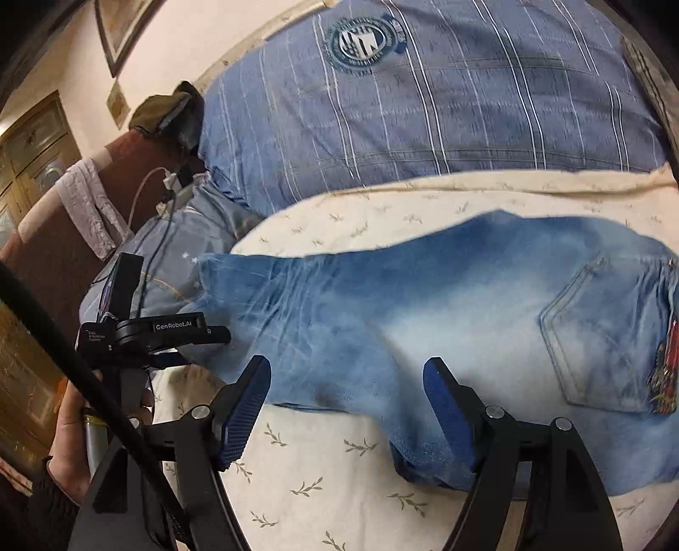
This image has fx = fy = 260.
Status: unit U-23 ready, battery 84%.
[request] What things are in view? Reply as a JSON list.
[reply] ["blue jeans", "leaf-print sheet", "blue striped fabric", "gripper", "hand", "wooden door", "wall frame", "pale cloth", "cable"]
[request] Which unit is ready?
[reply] Unit U-23
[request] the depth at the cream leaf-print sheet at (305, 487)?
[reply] 0.147 meters or so.
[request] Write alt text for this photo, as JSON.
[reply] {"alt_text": "A black two-jawed gripper in front of blue denim laid on a cream sheet with a leaf print."}
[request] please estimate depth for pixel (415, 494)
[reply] Looks like 0.121 meters.
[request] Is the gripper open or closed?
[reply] The gripper is open.
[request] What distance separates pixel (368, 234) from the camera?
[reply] Estimated at 0.338 meters.
